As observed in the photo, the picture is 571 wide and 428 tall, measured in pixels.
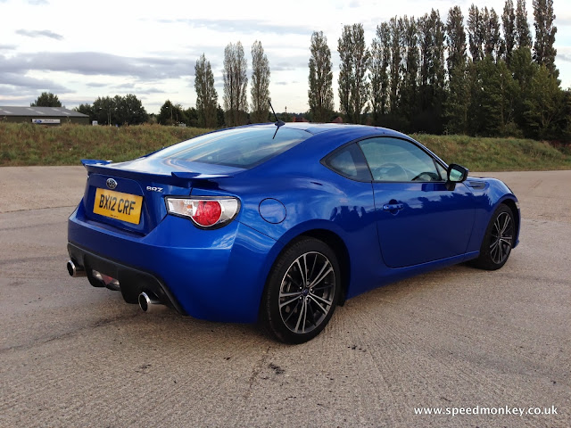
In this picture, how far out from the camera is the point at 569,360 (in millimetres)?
3096

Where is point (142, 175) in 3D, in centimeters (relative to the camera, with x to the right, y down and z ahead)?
(-84, -23, 308)

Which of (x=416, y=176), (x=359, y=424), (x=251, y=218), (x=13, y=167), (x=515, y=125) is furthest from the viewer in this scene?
(x=515, y=125)

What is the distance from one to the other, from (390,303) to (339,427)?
187cm

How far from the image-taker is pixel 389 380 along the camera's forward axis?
2828 mm

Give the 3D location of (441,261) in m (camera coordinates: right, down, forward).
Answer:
(1.30, 0.40, 4.36)

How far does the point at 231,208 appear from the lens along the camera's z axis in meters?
2.88

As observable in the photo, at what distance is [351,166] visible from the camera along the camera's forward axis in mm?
3670

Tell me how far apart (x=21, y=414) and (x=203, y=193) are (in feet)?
4.49

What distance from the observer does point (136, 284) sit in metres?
3.01

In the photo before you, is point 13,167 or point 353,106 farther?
point 353,106

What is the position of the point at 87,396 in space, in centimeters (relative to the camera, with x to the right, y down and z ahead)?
(-98, 90, 259)

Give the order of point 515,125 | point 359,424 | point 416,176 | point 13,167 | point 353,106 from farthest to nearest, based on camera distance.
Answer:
point 353,106 > point 515,125 > point 13,167 > point 416,176 > point 359,424

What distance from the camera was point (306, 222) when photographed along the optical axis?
314cm

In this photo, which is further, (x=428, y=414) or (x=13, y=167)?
(x=13, y=167)

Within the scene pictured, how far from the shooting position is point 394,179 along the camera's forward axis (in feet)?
12.9

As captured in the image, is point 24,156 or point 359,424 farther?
point 24,156

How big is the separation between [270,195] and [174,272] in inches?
27.5

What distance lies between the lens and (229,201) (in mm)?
2887

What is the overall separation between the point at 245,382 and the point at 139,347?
799 mm

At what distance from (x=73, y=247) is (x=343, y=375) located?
1.98 metres

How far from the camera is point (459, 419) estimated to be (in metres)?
2.46

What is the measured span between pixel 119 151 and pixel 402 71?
128 ft
